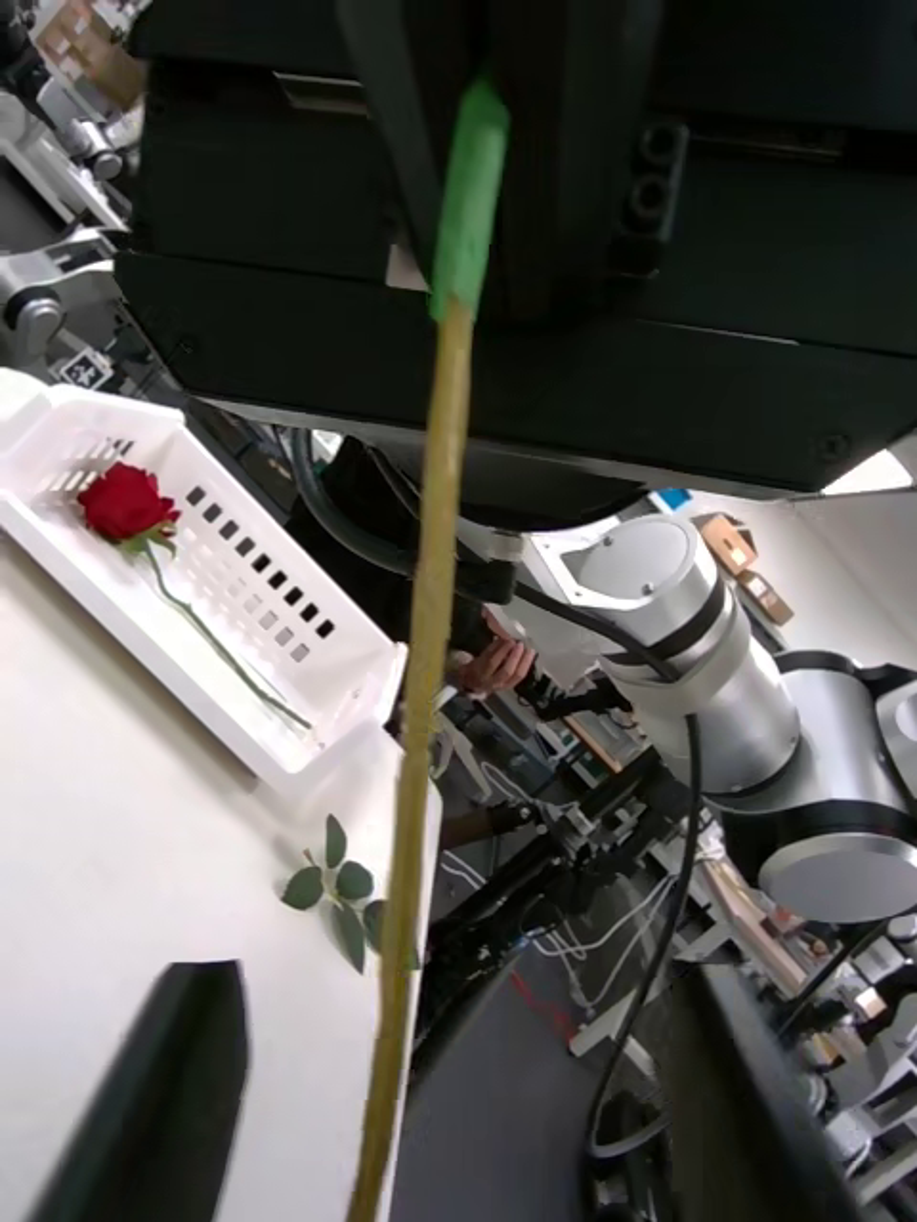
Q: is the deep-red fabric rose thinner than 2 inches across
Answer in JSON.
A: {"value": false}
